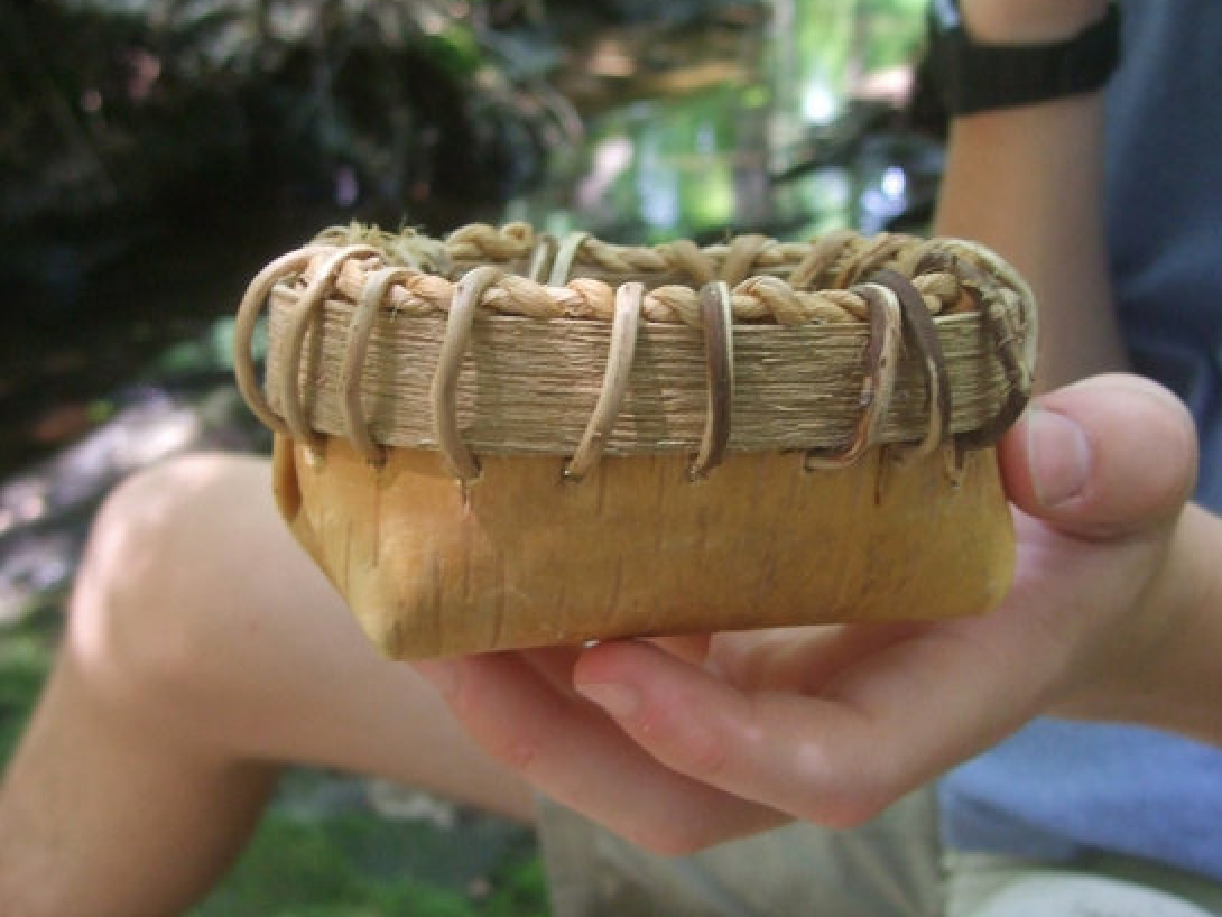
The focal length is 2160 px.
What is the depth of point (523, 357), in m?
0.465
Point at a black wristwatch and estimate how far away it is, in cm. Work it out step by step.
Location: (1014, 63)
Opposite edges: (929, 61), (1119, 61)
Size in the image = 1119 - 929 = 190 px
Actual size ≈ 6.0 cm
Depth = focal length · actual size / size in the image = 2160 · 6.0 / 190 = 68.2 cm
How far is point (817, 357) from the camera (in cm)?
46.8
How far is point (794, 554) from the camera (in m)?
0.487
